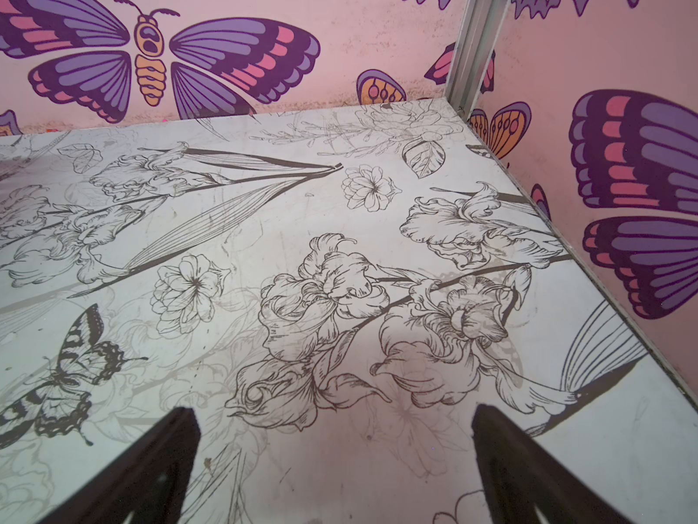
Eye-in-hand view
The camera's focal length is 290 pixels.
Not the pixel distance, the real one: how far is the point at (251, 399) from the point at (98, 26)? 16.0 inches
For this image, determine the depth of the point at (367, 143). 12.9 inches
Guess how far the point at (612, 174) is from the lens. 10.1 inches
Please tell me whether the point at (614, 69) or the point at (629, 499) is farther from the camera. the point at (614, 69)
From this vantage point, how far off is the point at (320, 194)? 10.9 inches
How far from the point at (614, 69) is the point at (320, 194)? 10.0 inches
Depth estimate for the point at (251, 399), please. 6.6 inches
